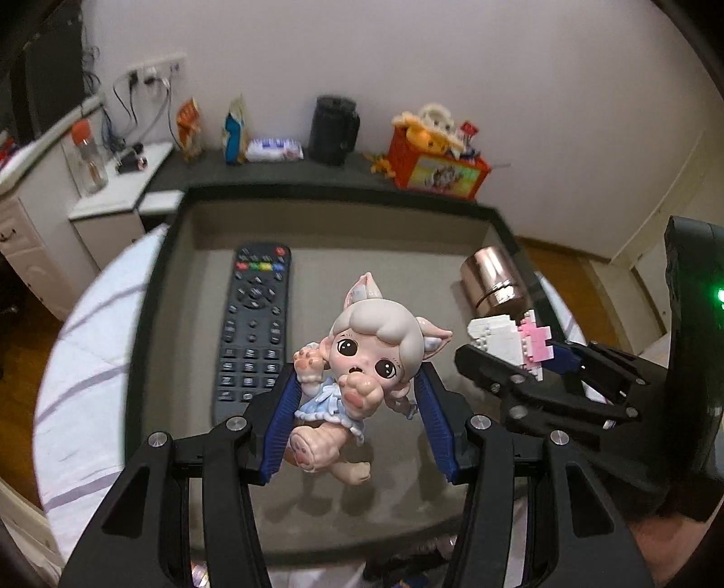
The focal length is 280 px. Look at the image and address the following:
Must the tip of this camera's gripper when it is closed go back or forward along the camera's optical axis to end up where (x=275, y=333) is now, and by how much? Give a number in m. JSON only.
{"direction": "forward", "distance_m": 0.037}

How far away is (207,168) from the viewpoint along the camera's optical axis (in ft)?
2.447

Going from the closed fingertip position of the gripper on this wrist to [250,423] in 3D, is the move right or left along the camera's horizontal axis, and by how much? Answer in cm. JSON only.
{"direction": "left", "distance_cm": 3.1}

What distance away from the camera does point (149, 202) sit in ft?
2.052

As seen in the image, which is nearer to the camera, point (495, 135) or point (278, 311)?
point (278, 311)

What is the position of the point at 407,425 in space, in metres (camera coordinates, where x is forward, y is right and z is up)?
(0.167, 0.034, -0.084)

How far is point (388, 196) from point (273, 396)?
7.25 inches

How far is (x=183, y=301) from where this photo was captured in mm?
167

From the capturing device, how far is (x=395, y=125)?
2.475 ft

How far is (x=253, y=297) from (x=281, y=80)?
894mm

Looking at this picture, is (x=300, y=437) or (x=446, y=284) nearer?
(x=300, y=437)

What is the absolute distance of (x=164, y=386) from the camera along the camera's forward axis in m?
0.125

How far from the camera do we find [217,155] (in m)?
0.795

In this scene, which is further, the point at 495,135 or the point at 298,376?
the point at 495,135

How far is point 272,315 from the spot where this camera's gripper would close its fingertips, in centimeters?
7.3

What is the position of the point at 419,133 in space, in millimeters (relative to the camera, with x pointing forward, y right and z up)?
(715, 192, 488)

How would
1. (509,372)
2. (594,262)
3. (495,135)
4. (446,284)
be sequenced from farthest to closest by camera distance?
(594,262), (495,135), (446,284), (509,372)

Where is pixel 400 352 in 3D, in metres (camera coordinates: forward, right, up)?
(0.101, 0.017, -0.020)

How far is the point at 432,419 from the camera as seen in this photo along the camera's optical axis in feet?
0.284

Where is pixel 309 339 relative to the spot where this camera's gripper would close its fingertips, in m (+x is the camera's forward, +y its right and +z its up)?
(0.057, -0.031, 0.006)

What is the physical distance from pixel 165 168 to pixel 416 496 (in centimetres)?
105.4

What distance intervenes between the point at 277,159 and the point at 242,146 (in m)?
0.129

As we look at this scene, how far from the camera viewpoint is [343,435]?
0.307ft

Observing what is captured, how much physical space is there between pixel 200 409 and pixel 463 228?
0.266 m

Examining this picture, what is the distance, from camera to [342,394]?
0.092 meters

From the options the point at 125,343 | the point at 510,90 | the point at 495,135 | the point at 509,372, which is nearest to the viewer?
the point at 509,372

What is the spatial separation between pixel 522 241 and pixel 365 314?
1.891m
